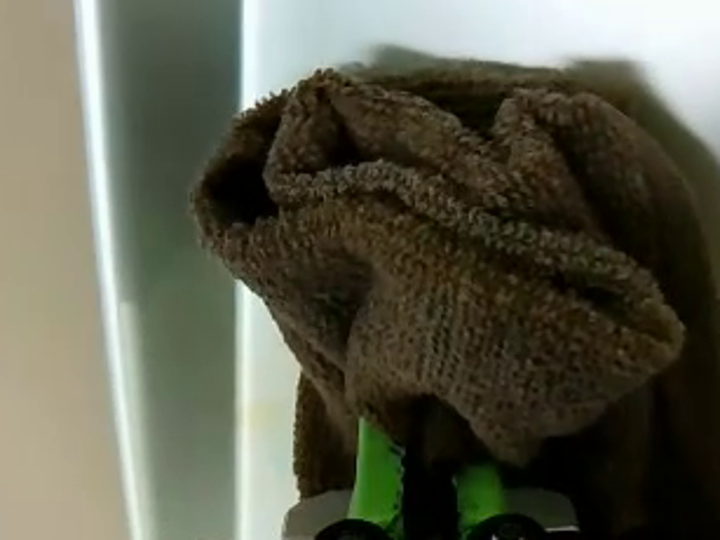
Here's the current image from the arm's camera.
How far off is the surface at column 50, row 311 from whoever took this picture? 21.7 centimeters
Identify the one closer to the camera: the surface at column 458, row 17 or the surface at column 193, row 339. the surface at column 458, row 17
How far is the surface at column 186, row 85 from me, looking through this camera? 14.5 centimeters
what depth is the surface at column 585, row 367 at 10.6 centimeters
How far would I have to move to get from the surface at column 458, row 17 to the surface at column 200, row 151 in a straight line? 5.5 centimeters
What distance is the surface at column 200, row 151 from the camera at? 15.3 centimeters
